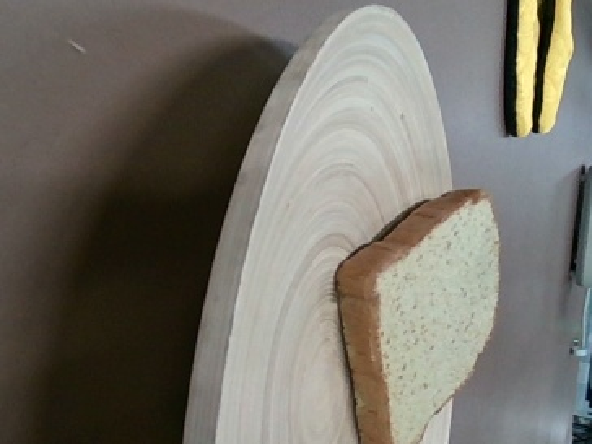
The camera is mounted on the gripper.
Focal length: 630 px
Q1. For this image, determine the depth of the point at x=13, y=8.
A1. 14.6 cm.

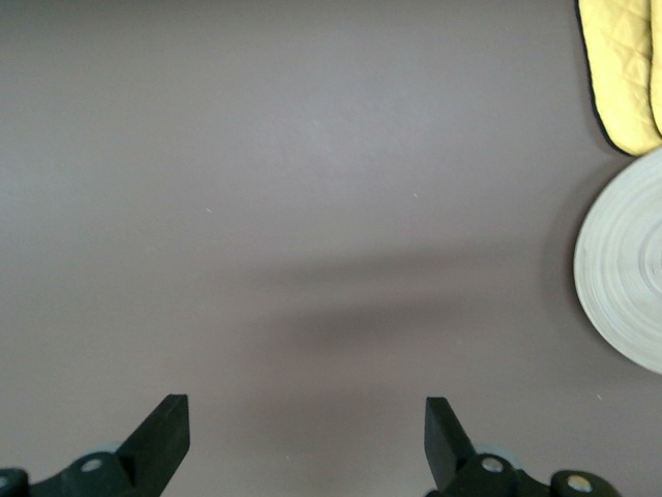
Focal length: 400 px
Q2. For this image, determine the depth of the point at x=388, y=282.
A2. 54.9 cm.

